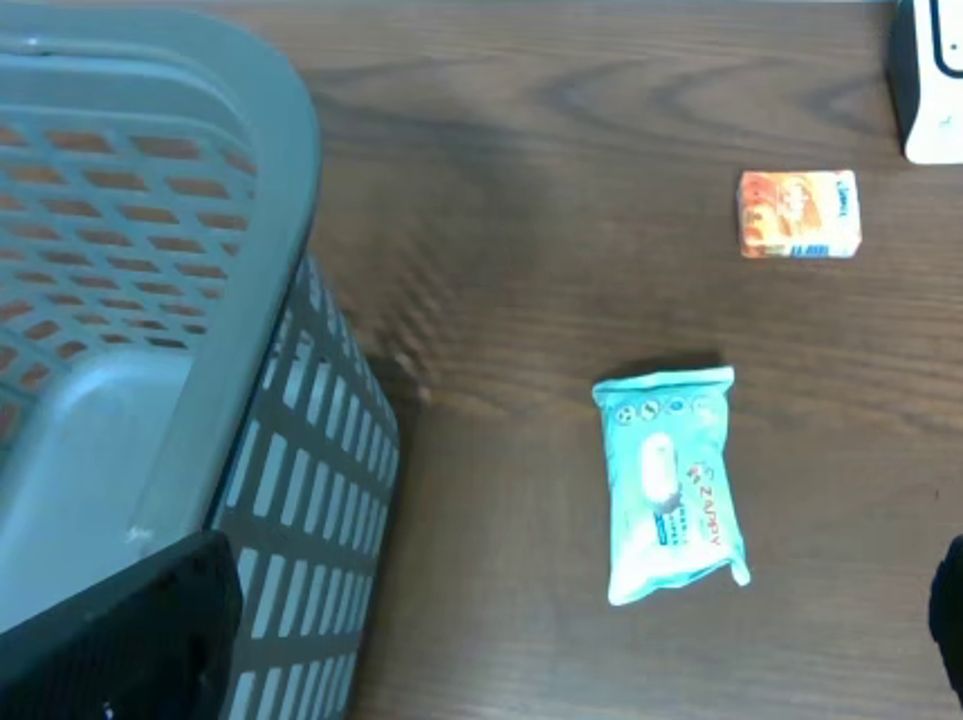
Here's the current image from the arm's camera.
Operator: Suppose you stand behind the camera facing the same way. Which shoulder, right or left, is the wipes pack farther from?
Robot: Left
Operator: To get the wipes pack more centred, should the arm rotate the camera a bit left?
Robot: No
